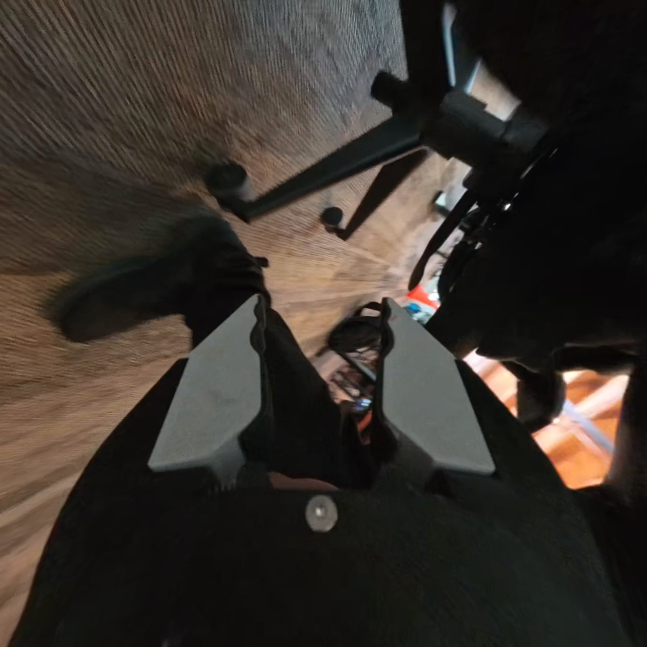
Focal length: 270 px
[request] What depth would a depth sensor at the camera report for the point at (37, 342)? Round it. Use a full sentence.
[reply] As far as I can tell, the point at (37, 342) is 0.39 meters from the camera.
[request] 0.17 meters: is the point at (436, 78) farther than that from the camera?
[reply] Yes.
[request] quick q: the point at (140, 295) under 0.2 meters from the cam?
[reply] No.
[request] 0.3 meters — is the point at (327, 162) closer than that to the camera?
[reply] No.
